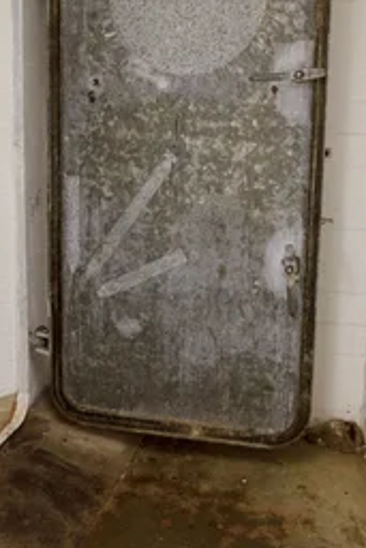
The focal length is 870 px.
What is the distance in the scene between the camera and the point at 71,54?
3.32 m

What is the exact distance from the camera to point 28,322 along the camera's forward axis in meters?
3.63

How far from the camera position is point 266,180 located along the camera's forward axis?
330 cm

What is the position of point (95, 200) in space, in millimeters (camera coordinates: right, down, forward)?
(-346, -294, 3461)

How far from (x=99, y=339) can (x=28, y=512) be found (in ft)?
2.52

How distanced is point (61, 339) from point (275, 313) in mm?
889

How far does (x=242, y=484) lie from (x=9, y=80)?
70.0 inches

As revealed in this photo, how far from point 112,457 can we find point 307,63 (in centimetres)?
172

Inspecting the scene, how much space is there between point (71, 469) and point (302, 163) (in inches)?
57.3

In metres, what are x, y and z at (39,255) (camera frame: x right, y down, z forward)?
(-0.60, -0.08, 3.72)

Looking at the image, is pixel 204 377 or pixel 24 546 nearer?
pixel 24 546

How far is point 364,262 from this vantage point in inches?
142

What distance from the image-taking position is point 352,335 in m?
3.69

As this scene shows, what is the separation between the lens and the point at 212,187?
3.35m

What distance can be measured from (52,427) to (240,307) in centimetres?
93

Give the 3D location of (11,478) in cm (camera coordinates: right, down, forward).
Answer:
(-62, 74, 325)

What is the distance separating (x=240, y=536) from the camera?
310 cm

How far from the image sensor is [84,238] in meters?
3.51

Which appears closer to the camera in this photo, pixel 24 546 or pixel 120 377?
pixel 24 546

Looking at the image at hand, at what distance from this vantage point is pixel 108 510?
3.24 meters
